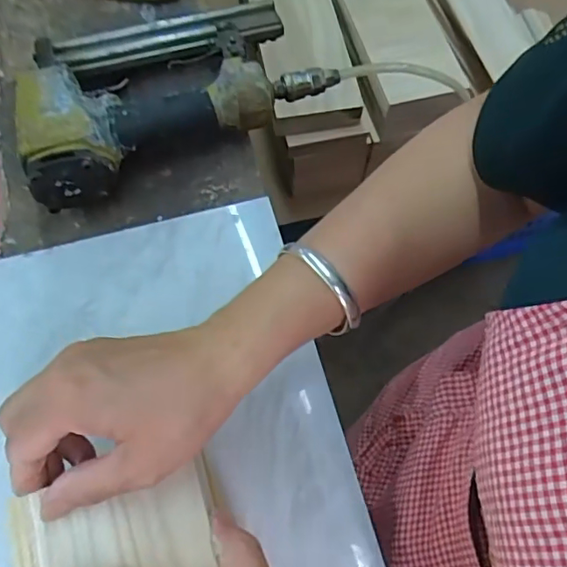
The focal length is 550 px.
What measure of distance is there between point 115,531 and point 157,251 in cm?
19.8

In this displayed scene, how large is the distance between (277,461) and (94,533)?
121 mm

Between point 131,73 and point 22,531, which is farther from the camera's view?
point 131,73

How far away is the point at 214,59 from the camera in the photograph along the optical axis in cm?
47.3

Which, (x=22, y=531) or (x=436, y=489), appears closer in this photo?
(x=22, y=531)

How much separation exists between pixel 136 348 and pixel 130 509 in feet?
0.29

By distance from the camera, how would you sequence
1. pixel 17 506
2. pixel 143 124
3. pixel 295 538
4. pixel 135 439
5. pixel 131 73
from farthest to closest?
pixel 131 73
pixel 143 124
pixel 295 538
pixel 17 506
pixel 135 439

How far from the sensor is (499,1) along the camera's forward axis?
84.3cm

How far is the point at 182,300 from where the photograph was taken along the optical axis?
0.41 metres

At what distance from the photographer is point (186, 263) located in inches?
16.34

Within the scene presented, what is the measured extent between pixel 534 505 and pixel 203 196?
1.105ft

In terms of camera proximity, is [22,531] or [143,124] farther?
[143,124]

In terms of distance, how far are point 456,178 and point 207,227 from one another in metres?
0.20

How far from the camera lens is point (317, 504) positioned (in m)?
0.36

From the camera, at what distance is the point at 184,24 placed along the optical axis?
477 millimetres

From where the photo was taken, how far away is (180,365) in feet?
0.89

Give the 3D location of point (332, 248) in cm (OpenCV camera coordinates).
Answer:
(2.8, -2.0, 30.4)

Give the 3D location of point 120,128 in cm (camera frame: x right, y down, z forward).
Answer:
(-12.4, -11.8, 41.5)

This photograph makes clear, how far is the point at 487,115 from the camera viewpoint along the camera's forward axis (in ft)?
0.93

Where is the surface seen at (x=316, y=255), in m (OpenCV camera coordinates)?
(0.018, -0.015, 0.300)

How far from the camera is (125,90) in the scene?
0.46m

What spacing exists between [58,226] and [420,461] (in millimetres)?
326

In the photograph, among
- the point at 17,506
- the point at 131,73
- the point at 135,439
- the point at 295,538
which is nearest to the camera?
the point at 135,439
